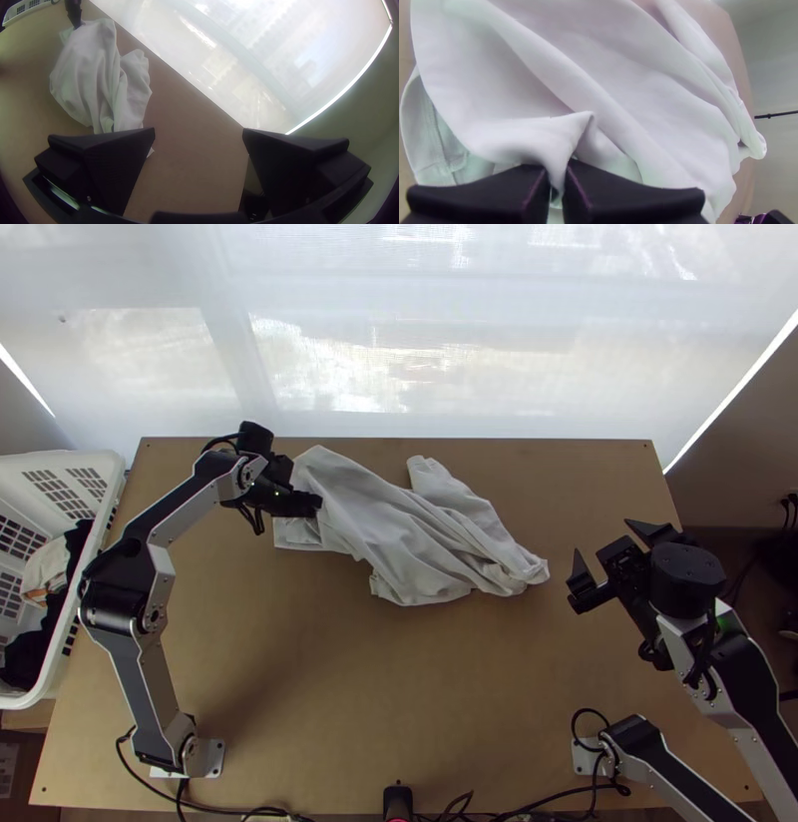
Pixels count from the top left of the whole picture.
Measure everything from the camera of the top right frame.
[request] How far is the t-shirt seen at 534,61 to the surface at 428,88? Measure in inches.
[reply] That's roughly 3.1 inches.
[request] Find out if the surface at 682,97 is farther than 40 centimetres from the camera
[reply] nope
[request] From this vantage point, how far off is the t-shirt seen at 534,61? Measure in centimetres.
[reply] Roughly 14.1 centimetres.
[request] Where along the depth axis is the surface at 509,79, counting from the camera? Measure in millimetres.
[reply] That's 134 millimetres.
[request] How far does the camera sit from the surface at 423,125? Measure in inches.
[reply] About 3.8 inches from the camera.
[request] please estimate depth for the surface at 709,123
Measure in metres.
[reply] Roughly 0.239 metres.
